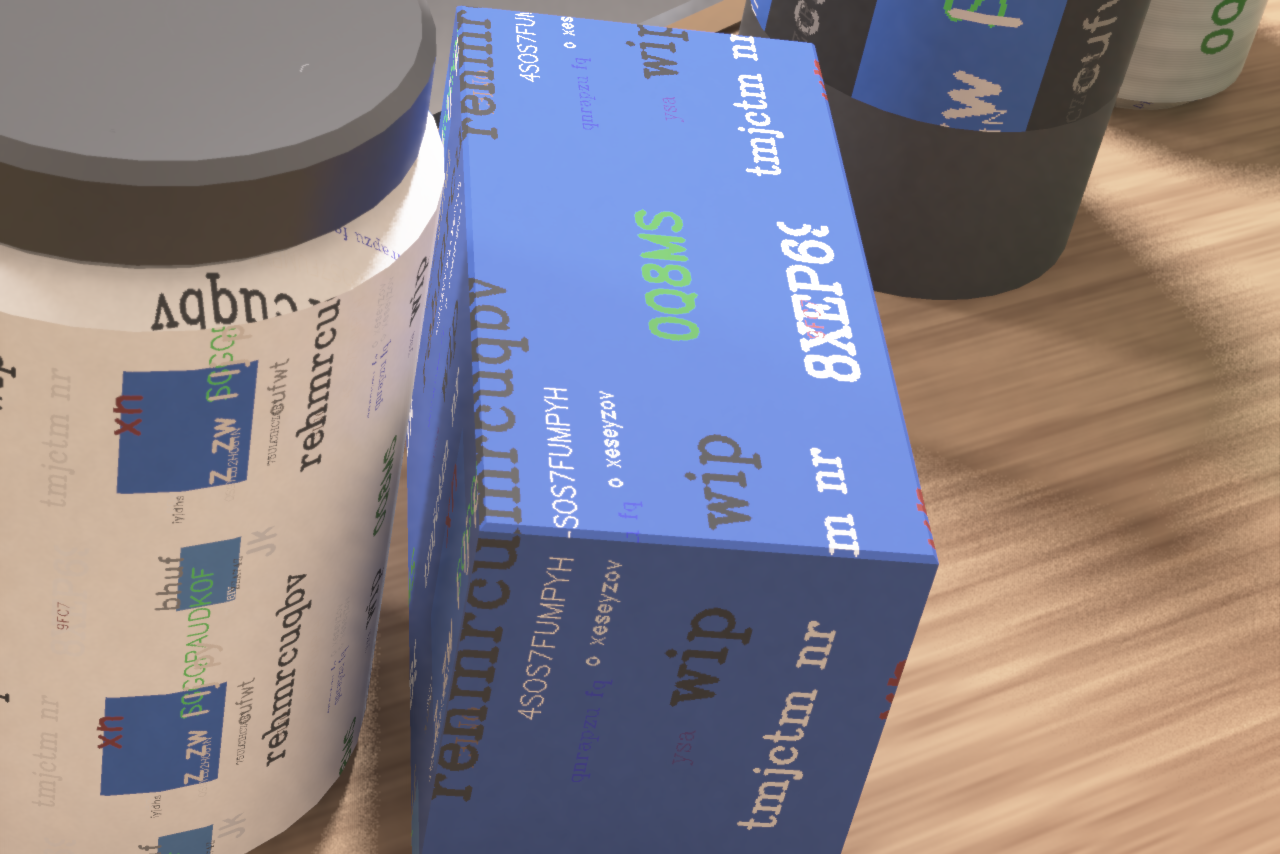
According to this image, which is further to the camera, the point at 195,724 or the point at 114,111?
the point at 195,724

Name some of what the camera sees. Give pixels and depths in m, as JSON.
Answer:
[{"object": "box", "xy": [650, 455], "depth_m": 0.332}]

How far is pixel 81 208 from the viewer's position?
281 millimetres

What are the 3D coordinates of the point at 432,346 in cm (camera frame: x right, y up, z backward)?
(-3.3, 1.3, -40.4)

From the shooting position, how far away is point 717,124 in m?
0.40

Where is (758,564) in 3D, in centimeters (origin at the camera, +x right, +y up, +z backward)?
(1.5, -1.8, -32.4)

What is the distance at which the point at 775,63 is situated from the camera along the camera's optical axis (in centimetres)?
41.2

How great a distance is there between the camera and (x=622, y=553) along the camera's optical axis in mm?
321

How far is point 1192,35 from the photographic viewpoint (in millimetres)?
551

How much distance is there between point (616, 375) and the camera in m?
0.34

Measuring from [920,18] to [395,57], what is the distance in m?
0.18

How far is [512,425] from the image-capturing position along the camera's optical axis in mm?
332

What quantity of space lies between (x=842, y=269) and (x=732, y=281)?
1.8 centimetres

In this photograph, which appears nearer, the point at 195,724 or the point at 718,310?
the point at 195,724

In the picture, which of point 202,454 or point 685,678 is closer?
point 202,454

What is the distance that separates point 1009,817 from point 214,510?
149mm

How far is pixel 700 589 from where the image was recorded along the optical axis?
1.071 feet

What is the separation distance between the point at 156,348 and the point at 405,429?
0.06 metres
